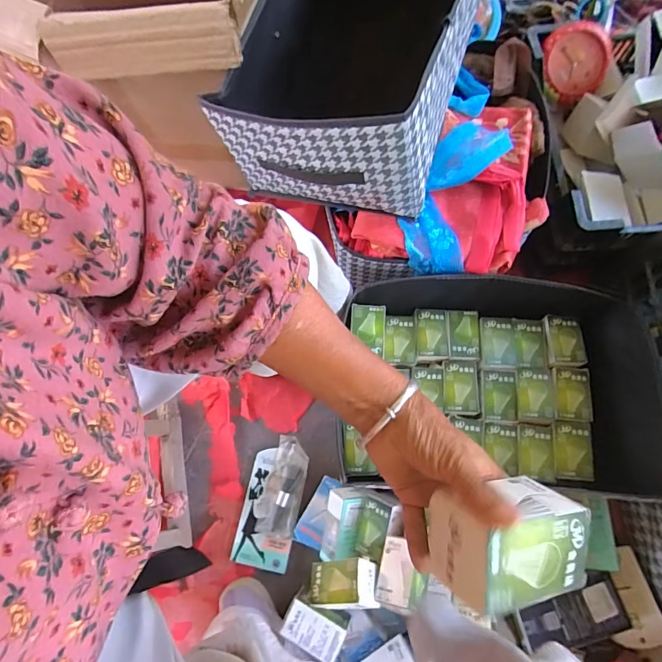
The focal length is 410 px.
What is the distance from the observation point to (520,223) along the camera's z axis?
60.9 centimetres

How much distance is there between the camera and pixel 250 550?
665 millimetres

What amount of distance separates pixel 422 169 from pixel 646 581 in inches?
27.63

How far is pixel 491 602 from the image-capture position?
0.733ft

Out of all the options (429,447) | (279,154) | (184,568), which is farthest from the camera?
(279,154)

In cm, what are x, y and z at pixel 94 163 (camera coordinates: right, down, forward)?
(-11.0, -7.8, 19.2)

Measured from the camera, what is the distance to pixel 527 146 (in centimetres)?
67.7

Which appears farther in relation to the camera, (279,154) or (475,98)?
(475,98)

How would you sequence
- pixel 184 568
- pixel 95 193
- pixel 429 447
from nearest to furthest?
pixel 95 193 < pixel 429 447 < pixel 184 568

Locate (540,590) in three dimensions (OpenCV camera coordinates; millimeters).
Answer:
(122, 150, 239)

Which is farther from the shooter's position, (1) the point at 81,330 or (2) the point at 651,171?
(2) the point at 651,171

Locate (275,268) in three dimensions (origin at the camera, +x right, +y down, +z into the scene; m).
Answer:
(-0.034, -0.038, 0.253)

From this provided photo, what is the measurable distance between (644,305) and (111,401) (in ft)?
2.491

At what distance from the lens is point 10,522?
160 millimetres

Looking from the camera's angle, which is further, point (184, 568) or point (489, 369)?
point (489, 369)

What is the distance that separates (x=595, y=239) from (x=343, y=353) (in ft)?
1.912

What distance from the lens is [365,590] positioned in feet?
1.745

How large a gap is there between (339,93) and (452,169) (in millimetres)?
210

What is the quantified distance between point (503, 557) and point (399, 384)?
11.6cm

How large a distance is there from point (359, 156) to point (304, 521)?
548 mm

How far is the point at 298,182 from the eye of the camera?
58.6 centimetres

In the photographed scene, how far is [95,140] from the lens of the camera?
0.196 m

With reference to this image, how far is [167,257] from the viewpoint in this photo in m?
0.239
